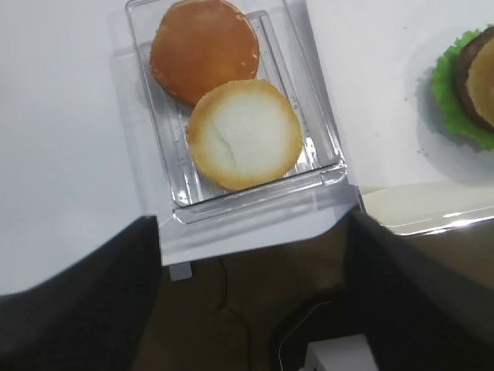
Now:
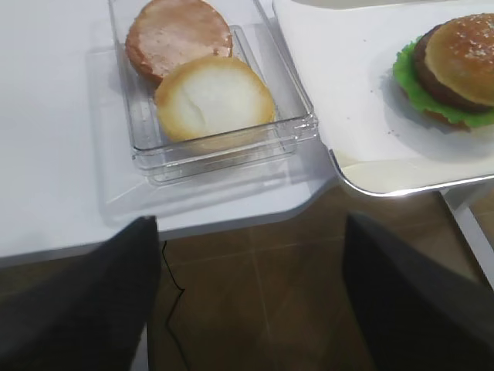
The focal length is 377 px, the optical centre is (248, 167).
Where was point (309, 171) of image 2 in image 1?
[335, 196]
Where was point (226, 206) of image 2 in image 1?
[257, 234]
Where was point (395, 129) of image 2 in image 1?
[425, 147]
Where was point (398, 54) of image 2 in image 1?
[439, 59]
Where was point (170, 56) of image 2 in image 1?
[196, 77]
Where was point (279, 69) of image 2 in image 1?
[309, 72]
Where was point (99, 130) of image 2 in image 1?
[135, 151]
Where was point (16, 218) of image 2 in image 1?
[76, 245]
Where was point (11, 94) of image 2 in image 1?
[46, 111]
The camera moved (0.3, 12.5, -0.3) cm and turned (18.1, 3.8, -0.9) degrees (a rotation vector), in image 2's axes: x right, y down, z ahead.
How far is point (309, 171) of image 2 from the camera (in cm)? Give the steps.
In image 1: (335, 196)
Lens distortion: small
Corrected for the turn = (335, 196) rotated by (-18.1, -3.8, 0.9) degrees = (313, 323)
Shift in y = 323 - 171 = 152 px
Pixels from centre = 323 - 167 = 156 px
Depth = (focal length × move down - pixels from centre × move ahead) / shift = (377 × 12.5 - 156 × (-0.3)) / 152 = (4712.5 - (-46.8)) / 152 = 4759.3 / 152 = 31.3 cm
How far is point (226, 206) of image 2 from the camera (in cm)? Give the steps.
In image 1: (257, 234)
Lens distortion: small
Corrected for the turn = (257, 234) rotated by (-18.1, -3.8, 0.9) degrees = (229, 369)
Shift in y = 369 - 206 = 163 px
Pixels from centre = 369 - 167 = 202 px
Depth = (focal length × move down - pixels from centre × move ahead) / shift = (377 × 12.5 - 202 × (-0.3)) / 163 = (4712.5 - (-60.6)) / 163 = 4773.1 / 163 = 29.3 cm
